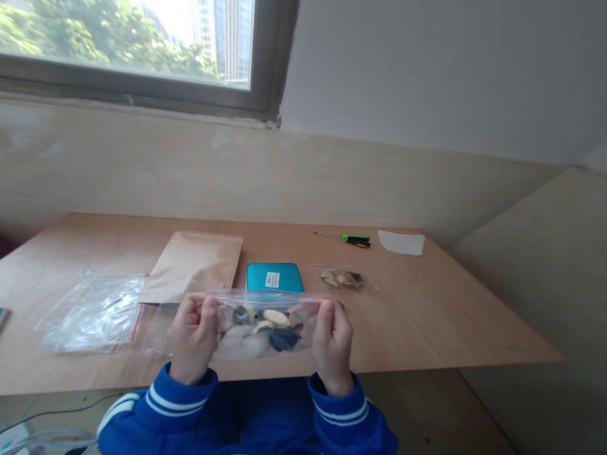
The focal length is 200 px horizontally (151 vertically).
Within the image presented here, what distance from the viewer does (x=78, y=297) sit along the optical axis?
0.339 m

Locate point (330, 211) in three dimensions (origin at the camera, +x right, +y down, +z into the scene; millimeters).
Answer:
(86, -70, 696)

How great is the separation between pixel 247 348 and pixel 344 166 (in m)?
0.579

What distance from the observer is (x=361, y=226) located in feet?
2.548

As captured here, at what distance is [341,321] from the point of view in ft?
0.830

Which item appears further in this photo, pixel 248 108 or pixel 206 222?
pixel 206 222

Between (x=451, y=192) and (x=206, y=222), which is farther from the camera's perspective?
(x=451, y=192)

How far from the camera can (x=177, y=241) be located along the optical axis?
46.4 cm

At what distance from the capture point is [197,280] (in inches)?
15.62

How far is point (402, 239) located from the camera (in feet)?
2.496

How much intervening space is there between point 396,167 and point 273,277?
0.529 meters

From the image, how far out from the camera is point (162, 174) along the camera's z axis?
0.492 m

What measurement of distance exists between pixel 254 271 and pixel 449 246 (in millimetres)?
866

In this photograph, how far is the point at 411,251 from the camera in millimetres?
717

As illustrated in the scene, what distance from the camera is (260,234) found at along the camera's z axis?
0.631m

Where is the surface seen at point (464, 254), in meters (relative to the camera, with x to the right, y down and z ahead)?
(0.668, 0.155, 0.943)

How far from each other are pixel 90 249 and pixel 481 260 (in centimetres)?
134.1

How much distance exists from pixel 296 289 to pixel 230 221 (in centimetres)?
37.5

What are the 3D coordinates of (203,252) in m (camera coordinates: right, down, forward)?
(-0.239, 0.081, 0.454)

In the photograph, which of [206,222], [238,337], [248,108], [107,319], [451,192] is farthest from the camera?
[451,192]

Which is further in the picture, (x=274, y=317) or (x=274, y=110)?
(x=274, y=110)

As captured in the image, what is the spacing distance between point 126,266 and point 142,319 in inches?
7.20

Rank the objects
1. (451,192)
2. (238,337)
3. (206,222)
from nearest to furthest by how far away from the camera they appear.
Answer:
(238,337) < (206,222) < (451,192)
